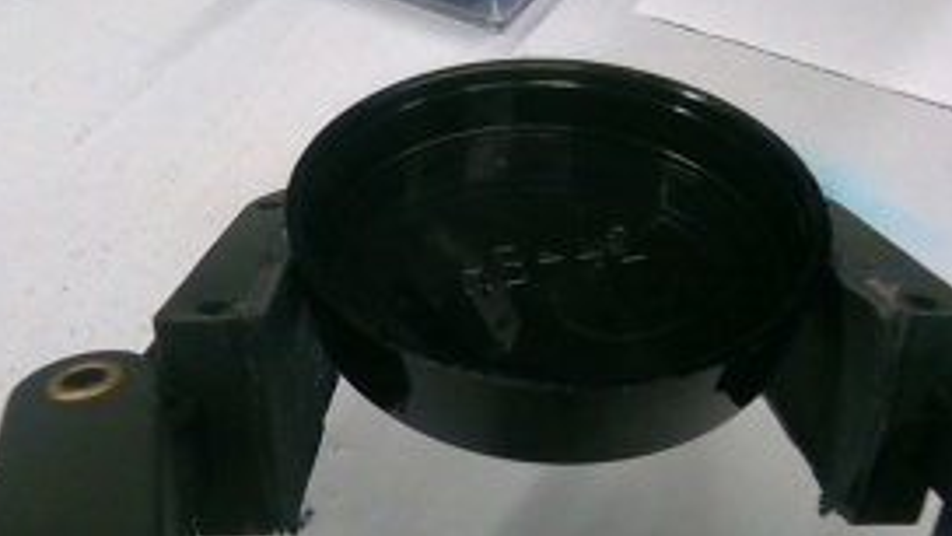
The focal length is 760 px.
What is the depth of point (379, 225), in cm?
8.4
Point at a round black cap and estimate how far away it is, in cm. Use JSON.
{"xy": [558, 282], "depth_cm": 8.1}
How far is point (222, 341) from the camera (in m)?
0.065
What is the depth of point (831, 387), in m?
0.071
